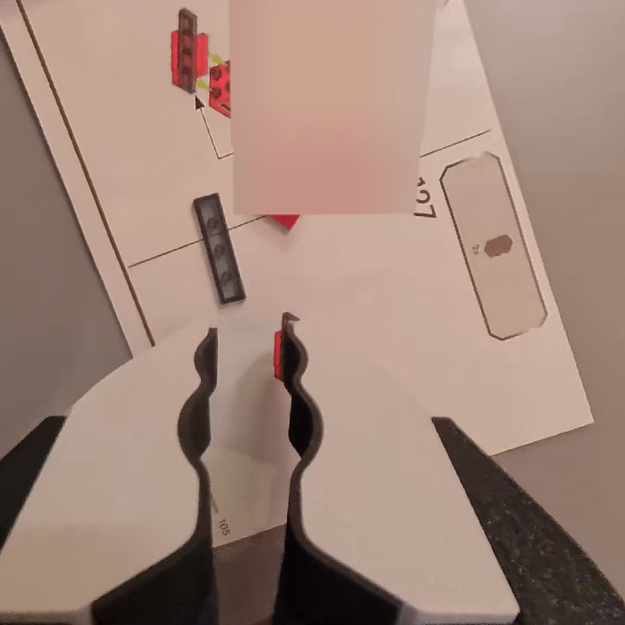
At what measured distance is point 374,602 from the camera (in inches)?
2.49

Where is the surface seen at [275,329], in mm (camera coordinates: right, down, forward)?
(-12, 6, 159)

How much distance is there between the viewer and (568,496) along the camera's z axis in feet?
0.546

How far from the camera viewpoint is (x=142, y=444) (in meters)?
0.083

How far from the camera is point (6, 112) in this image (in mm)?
153

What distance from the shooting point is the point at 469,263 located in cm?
16.3

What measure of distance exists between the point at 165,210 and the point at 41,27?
6.3 cm

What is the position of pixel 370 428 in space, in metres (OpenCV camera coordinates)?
(0.010, 0.021, 0.092)

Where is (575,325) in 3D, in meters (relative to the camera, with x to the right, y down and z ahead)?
(0.077, 0.005, 0.166)

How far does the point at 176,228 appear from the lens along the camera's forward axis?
0.514 ft

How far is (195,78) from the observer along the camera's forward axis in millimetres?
156

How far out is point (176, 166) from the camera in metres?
0.157

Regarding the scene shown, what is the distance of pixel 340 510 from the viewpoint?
0.247ft
